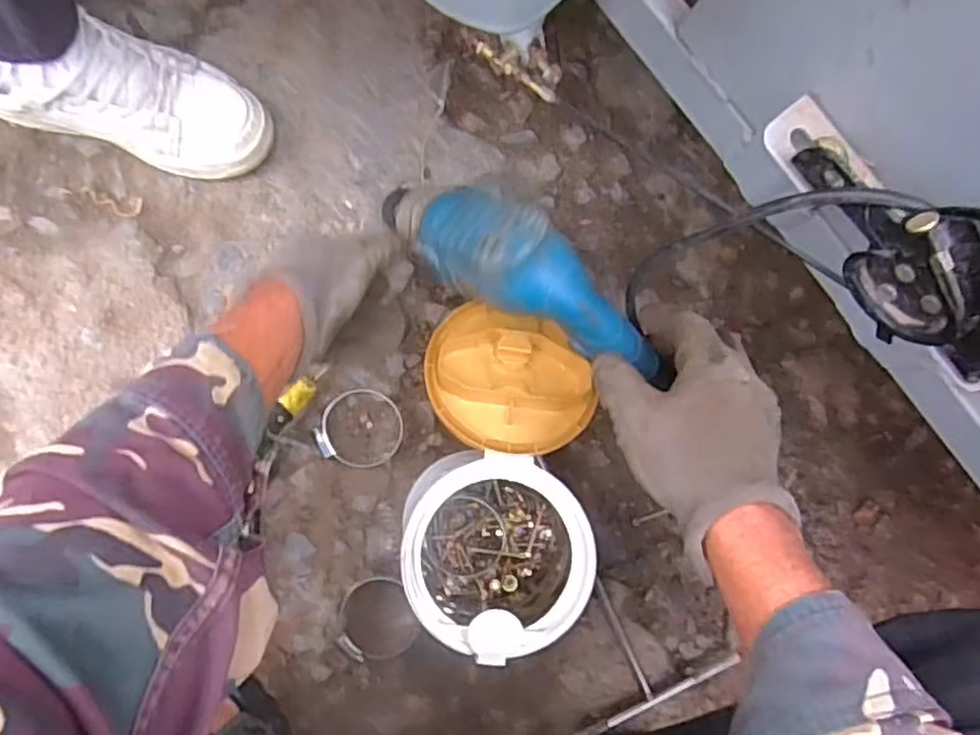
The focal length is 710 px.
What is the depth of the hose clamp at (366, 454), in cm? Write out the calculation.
Endpoints: (312, 430), (405, 430)
Physical size ≈ 8.2 cm
Size in pixels = 405 − 312 = 93 px
Distance from the camera = focal length × physical size ÷ size in pixels = 710 × 8.2 ÷ 93 = 62.6 cm
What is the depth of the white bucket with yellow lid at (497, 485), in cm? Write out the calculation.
Endpoints: (484, 303), (484, 666)
Physical size ≈ 28.4 cm
Size in pixels = 666 − 303 = 363 px
Distance from the camera = focal length × physical size ÷ size in pixels = 710 × 28.4 ÷ 363 = 55.5 cm
